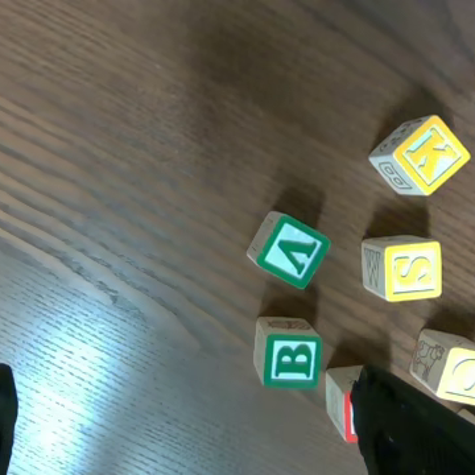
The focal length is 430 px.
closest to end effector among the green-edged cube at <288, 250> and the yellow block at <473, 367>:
The green-edged cube
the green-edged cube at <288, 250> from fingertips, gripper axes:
Right by 2.2 inches, then down by 1.2 inches, then forward by 5.0 inches
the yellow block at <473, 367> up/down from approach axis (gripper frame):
Down by 3.6 inches
